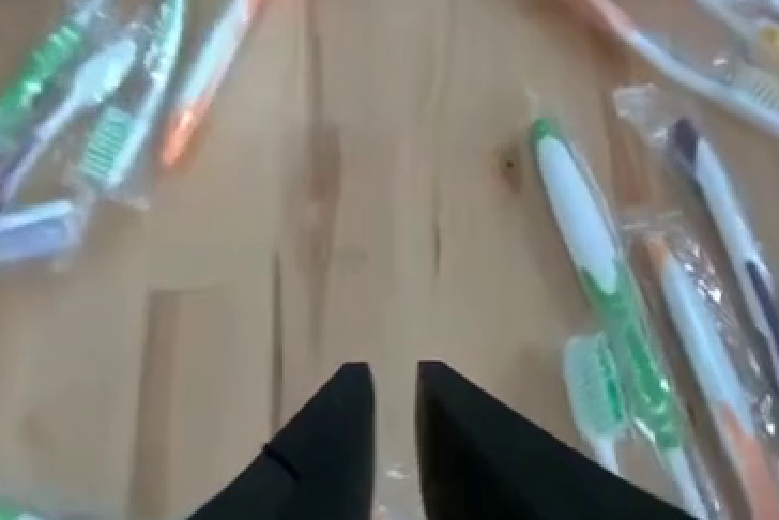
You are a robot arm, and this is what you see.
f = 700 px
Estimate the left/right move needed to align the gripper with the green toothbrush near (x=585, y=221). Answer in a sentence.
The sideways correction needed to align the end effector with the green toothbrush near (x=585, y=221) is 7.1 cm right.
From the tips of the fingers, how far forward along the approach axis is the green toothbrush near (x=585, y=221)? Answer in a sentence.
The forward distance from the fingertips along the tool axis to the green toothbrush near (x=585, y=221) is 12.7 cm.
